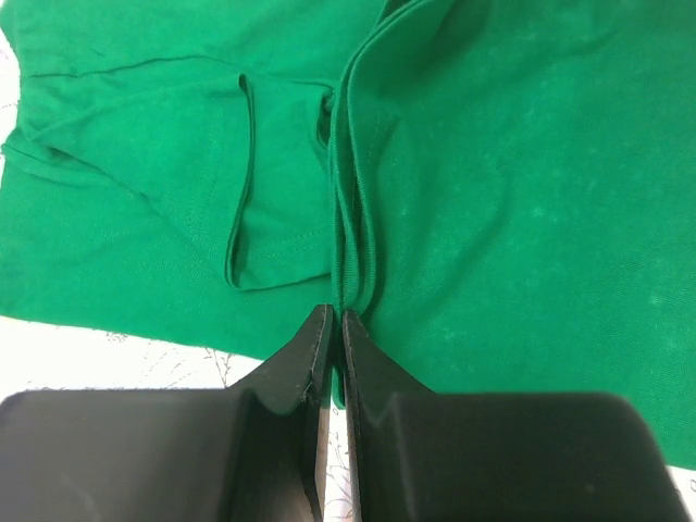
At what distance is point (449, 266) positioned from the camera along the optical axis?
17.3cm

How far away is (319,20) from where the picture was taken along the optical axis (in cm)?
20.5

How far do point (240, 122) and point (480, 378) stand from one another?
162 mm

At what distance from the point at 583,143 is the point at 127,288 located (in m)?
0.233

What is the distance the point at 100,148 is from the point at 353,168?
0.526 ft

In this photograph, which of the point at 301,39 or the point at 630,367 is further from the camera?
the point at 301,39

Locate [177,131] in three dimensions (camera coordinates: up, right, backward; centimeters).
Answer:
(6.9, -8.3, -21.9)

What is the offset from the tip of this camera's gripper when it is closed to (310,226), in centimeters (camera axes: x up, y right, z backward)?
(3.6, -1.2, -5.1)

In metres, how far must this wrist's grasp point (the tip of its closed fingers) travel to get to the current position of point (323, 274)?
0.053

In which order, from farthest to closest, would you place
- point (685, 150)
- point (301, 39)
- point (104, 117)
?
point (104, 117) → point (301, 39) → point (685, 150)

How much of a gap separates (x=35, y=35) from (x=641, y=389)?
369 millimetres

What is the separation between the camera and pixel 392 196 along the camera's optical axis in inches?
6.65

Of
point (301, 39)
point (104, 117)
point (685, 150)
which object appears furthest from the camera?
point (104, 117)

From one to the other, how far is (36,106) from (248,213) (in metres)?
0.154

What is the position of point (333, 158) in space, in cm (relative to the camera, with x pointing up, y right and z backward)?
(4.0, -0.2, -15.9)

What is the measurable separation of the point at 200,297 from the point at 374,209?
4.23 inches

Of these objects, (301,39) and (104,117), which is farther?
(104,117)

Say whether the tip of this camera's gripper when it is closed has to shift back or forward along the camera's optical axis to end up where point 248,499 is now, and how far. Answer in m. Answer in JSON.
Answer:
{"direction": "back", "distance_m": 0.115}

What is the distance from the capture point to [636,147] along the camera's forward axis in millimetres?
165

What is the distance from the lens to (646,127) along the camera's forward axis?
16.4 centimetres

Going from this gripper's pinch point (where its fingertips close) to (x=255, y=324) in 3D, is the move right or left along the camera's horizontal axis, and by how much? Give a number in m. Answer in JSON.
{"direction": "left", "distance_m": 0.040}

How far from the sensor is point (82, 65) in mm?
249

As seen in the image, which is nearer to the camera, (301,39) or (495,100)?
(495,100)

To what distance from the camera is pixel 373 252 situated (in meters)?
0.159

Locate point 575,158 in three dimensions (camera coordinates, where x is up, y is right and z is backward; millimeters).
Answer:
(43, 95, -169)

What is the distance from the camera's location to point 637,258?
0.165 meters

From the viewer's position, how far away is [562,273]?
171 mm
